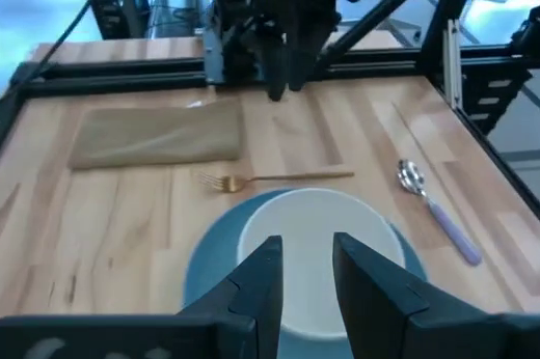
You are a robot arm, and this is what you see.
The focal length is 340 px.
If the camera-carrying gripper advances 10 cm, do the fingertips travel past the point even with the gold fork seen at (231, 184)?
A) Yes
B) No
B
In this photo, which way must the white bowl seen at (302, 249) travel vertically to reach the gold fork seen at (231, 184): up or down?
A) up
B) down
A
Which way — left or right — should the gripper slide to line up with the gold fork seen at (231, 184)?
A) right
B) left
B
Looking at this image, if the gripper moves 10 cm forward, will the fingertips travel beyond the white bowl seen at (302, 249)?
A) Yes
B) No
B
